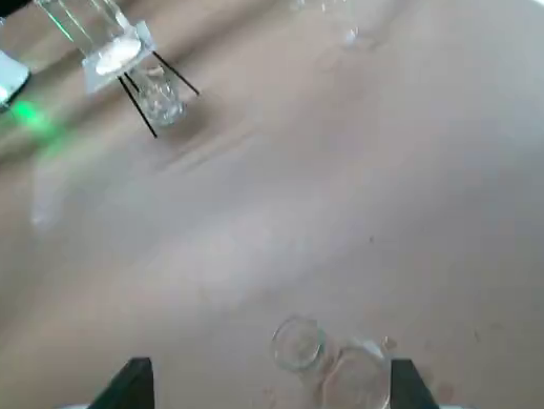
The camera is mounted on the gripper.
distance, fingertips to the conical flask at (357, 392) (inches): 9.7
